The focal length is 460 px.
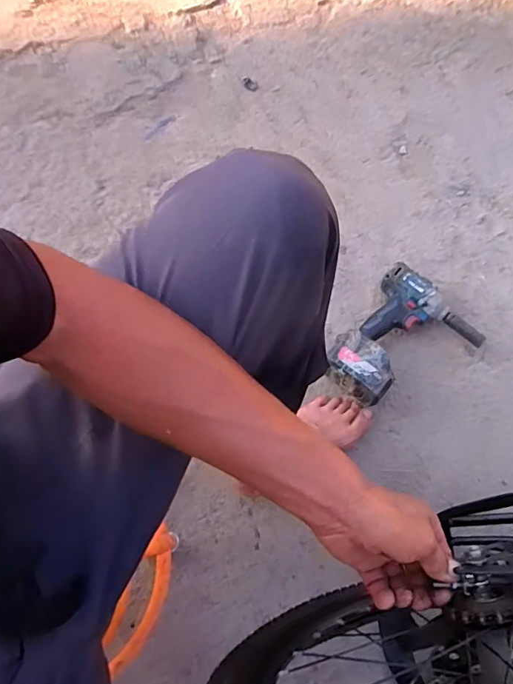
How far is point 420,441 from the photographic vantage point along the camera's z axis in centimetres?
75.2

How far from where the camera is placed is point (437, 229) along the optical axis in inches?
34.53

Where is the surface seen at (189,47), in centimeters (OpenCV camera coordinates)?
(-12.1, -59.6, 105.8)

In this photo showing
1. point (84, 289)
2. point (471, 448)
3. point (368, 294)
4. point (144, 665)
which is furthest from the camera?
point (368, 294)

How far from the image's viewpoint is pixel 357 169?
0.931 meters

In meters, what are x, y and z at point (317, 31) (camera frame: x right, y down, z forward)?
(0.142, -0.645, 1.048)

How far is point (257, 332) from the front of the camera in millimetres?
365

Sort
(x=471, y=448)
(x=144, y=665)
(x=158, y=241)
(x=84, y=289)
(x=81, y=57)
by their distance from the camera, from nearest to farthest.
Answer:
(x=84, y=289) < (x=158, y=241) < (x=144, y=665) < (x=471, y=448) < (x=81, y=57)

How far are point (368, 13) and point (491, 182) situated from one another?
479 millimetres

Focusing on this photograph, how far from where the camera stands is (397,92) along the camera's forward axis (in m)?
0.979

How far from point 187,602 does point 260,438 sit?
51.1cm

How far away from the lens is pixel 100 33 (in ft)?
3.569

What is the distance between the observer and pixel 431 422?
2.498 feet

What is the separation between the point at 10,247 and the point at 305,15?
103.1cm

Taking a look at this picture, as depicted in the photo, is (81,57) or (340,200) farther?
(81,57)

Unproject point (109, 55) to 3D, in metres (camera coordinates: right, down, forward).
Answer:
(-0.280, -0.567, 1.063)

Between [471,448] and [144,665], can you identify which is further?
[471,448]

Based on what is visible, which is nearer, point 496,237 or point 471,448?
point 471,448

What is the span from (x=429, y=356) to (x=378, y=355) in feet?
0.431

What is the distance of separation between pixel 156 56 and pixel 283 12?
28.5 centimetres

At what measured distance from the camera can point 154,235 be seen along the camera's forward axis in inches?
14.27

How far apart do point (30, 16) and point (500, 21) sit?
0.993 m

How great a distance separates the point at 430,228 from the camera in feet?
2.886
